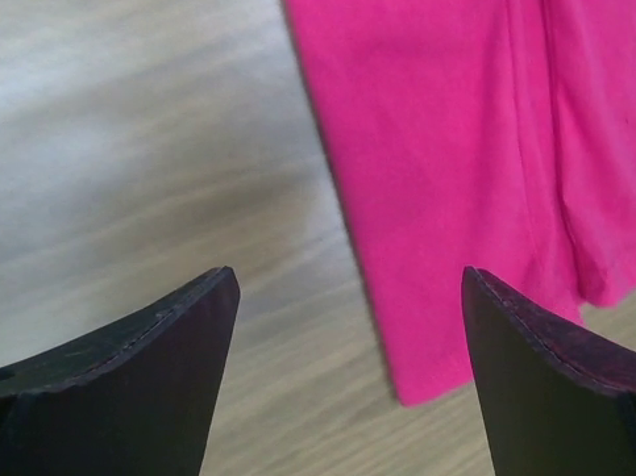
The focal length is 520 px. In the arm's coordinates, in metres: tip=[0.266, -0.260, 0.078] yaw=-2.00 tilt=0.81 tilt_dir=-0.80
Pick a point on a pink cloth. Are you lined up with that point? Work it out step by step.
Pink cloth: at (512, 57)
Where the gripper would land if it went straight down: (296, 238)
Error right in the image ~ 0.099 m
Error up in the image ~ 0.076 m
Image right, in the arm's axes = (cos(yaw), sin(yaw)) = (cos(-2.00), sin(-2.00)) = (-0.416, -0.909)
Image up, in the arm's axes = (-sin(yaw), cos(yaw)) = (0.909, -0.416)
Move = error right * image right + error up * image up = 0.099 * (-0.416, -0.909) + 0.076 * (0.909, -0.416) = (0.028, -0.122) m
Goal = tip + move = (0.266, -0.260) + (0.028, -0.122) = (0.294, -0.382) m
Length of the move = sqrt(0.028**2 + (-0.122)**2) = 0.125 m
Lined up (within 0.02 m)? 0.125 >= 0.02, so no
